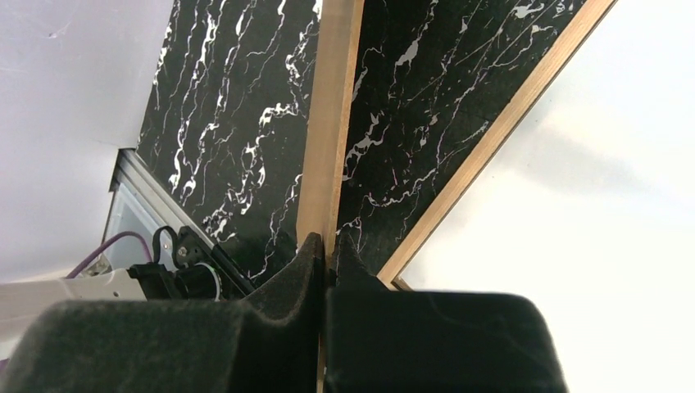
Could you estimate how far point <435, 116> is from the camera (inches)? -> It's roughly 13.0 inches from the lens.
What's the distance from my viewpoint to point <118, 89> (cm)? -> The camera is 55.6 centimeters from point <118, 89>.
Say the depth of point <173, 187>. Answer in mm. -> It's roughly 563 millimeters from the lens.
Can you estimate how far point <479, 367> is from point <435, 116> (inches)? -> Around 12.7 inches.
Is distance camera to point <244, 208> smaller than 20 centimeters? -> no
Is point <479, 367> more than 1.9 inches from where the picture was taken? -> no
